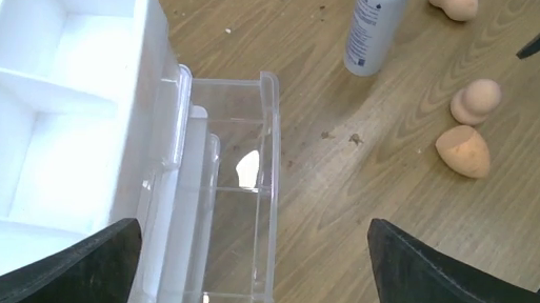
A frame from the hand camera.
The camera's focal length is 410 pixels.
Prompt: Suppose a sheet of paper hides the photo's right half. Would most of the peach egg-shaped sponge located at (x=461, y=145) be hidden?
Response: yes

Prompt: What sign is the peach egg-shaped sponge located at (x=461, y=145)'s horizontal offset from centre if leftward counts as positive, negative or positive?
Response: negative

